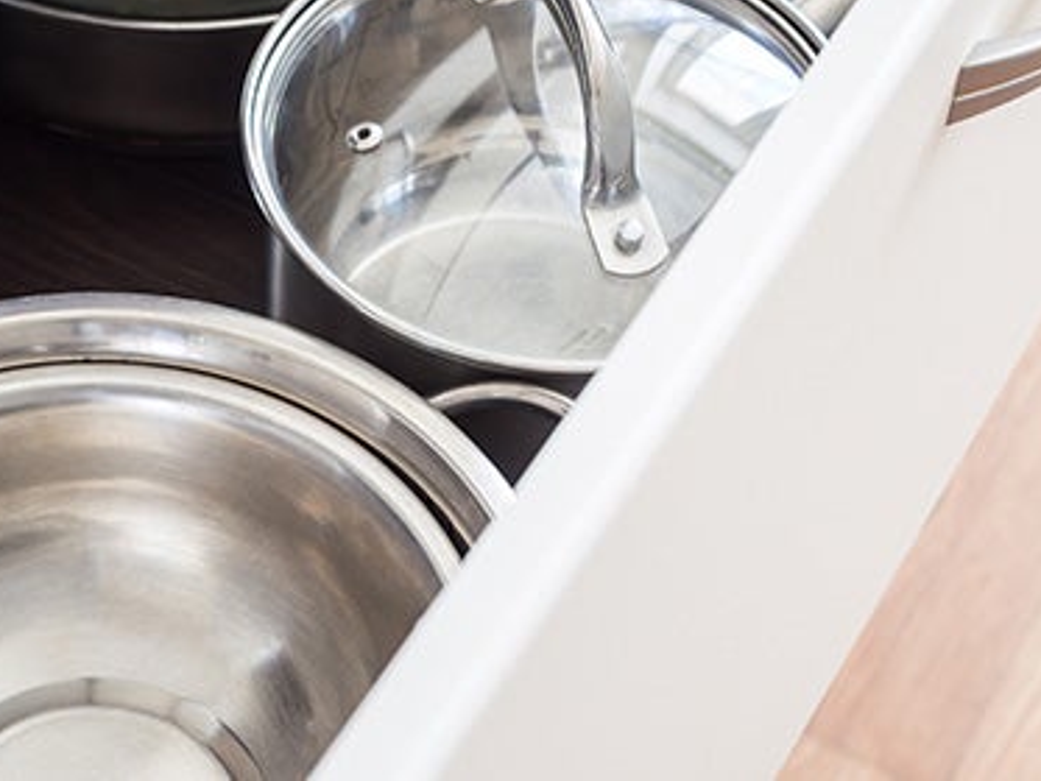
<question>does the glass pot lid seen at x=512, y=129 sit further than 2 metres away from the lens
Yes or no?</question>
<answer>no</answer>
<question>Along the viewing direction, how far away is the spot at pixel x=32, y=269? Give it in metres.</question>
<answer>1.131</answer>
<question>Distance of the spot at pixel x=210, y=227 from the lens? Give it in metres.</question>
<answer>1.139</answer>
<question>distance from camera to the spot at pixel x=180, y=101? Give it in metres.</question>
<answer>1.111</answer>
<question>What's the camera's distance to the spot at pixel x=673, y=126? Give it in metres.</question>
<answer>1.099</answer>
<question>Any idea how far the spot at pixel x=210, y=227 is from the glass pot lid seen at x=512, y=129? Give it in metres.</question>
<answer>0.097</answer>
